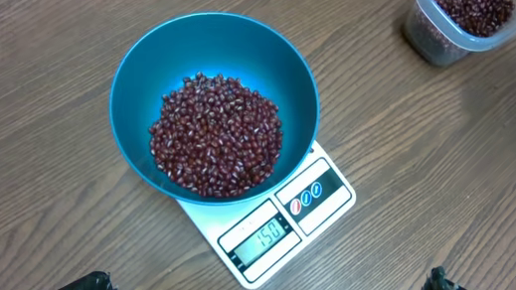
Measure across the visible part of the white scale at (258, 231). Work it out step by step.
Actual size ≈ 15.1 cm
Edges: (213, 248), (330, 160)
Size in pixels = √((330 - 213)² + (248 - 160)²) = 146 px
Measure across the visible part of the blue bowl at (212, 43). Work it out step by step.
Actual size ≈ 16.6 cm
Edges: (109, 108), (318, 108)
Size in pixels = 318 - 109 = 209 px
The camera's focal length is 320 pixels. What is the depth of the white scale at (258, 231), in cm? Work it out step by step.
Depth = focal length × actual size / size in pixels = 320 × 15.1 / 146 = 33.1 cm
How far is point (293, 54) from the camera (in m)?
0.280
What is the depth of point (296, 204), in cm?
33.2
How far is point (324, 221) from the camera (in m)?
0.335
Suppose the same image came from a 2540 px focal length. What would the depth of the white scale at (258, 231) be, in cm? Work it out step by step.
Depth = focal length × actual size / size in pixels = 2540 × 15.1 / 146 = 262.7 cm
